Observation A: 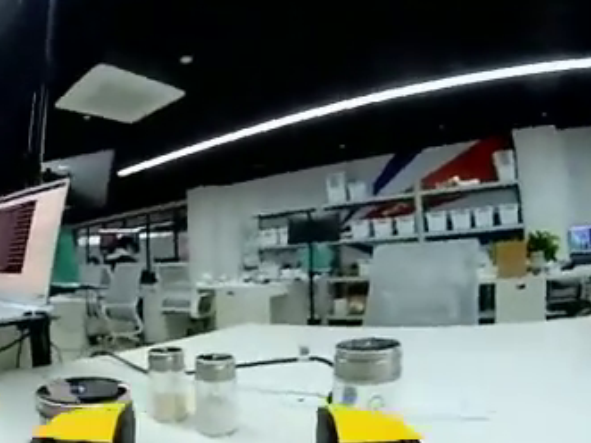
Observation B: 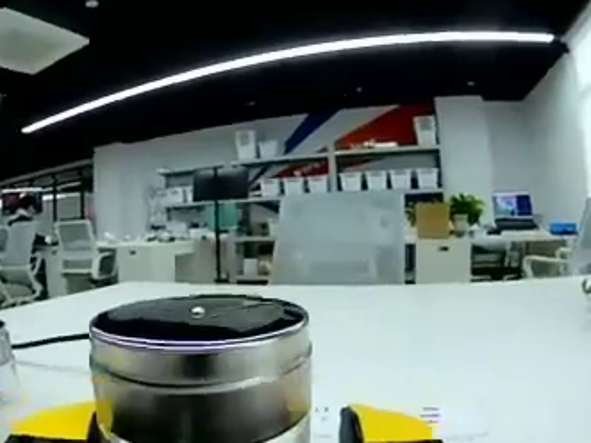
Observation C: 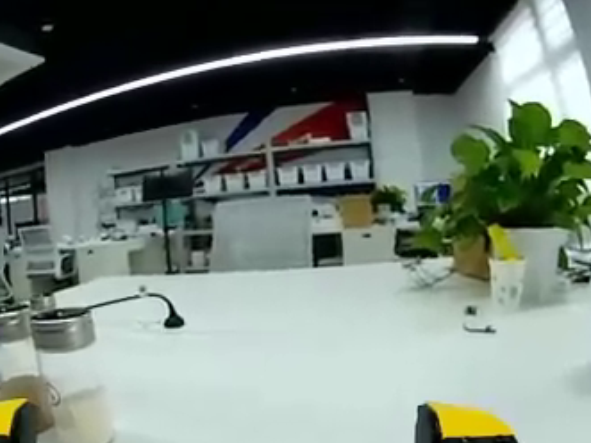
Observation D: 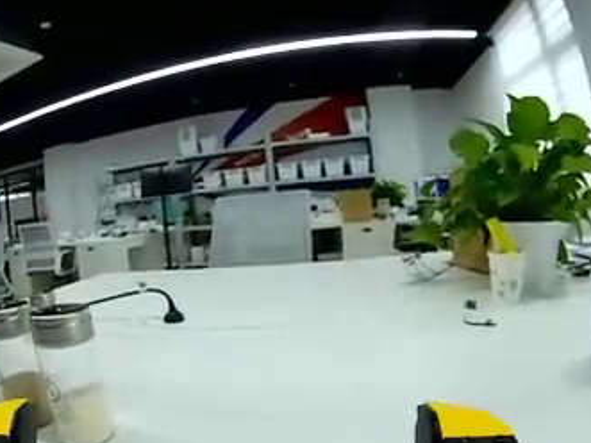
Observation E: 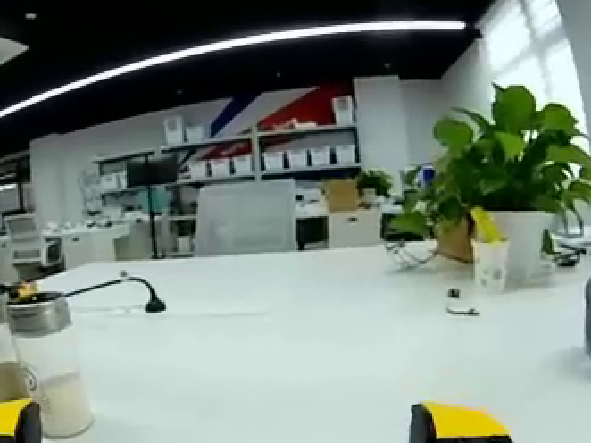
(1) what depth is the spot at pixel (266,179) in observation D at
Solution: Looks like 5.34m.
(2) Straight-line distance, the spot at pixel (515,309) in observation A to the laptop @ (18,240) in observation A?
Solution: It comes to 2.82m.
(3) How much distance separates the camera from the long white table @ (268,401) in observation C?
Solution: Around 0.35m.
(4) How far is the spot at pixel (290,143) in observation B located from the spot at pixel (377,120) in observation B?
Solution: Looks like 1.29m.
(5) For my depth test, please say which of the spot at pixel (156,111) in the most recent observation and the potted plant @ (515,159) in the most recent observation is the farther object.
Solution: The spot at pixel (156,111) in the most recent observation sits farther back.
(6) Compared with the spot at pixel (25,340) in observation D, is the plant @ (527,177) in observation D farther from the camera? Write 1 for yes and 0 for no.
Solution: 1
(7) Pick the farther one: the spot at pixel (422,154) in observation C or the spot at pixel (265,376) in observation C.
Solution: The spot at pixel (422,154) in observation C is further away.
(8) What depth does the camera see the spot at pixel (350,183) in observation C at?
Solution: It's 5.17m away.
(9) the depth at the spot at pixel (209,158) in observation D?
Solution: 5.41m or so.
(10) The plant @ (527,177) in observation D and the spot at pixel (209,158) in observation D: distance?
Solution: That's roughly 5.19m.
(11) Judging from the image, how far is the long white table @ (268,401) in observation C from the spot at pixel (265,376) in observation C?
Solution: Around 0.06m, point to point.
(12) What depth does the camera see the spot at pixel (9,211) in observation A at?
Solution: Approximately 0.65m.
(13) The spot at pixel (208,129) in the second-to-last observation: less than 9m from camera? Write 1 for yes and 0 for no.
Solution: 1
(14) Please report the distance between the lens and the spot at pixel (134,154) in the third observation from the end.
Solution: The camera is 5.23m from the spot at pixel (134,154) in the third observation from the end.
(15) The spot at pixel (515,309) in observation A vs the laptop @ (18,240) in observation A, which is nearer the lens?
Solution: The laptop @ (18,240) in observation A is nearer the lens.
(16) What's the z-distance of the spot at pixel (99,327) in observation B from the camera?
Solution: Depth: 0.08m.
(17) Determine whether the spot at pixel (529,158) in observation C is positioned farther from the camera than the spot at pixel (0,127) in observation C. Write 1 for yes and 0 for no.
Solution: 0
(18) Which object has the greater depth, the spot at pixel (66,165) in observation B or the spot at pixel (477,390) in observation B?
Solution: The more distant is the spot at pixel (66,165) in observation B.
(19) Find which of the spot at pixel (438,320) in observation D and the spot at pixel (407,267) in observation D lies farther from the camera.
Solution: The spot at pixel (407,267) in observation D, by depth.
